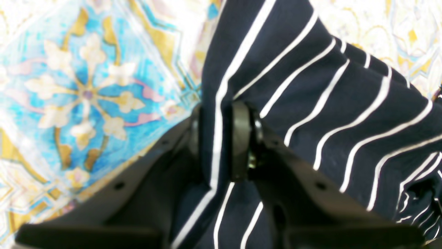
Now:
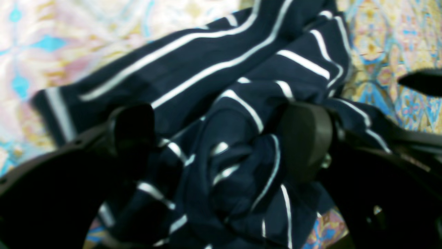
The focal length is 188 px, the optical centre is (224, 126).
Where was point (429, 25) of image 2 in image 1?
out of view
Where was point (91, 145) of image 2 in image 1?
on the gripper
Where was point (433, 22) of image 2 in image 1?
out of view
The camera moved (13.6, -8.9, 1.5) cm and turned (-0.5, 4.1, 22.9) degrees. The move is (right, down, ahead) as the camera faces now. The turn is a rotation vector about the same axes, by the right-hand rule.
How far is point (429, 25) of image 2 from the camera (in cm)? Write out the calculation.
Same point in image 1: out of view, so can't triangulate
Estimated depth ≈ 32.6 cm
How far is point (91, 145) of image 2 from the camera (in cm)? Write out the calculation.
Same point in image 1: it moves with the camera, so can't triangulate
Estimated depth ≈ 6.5 cm
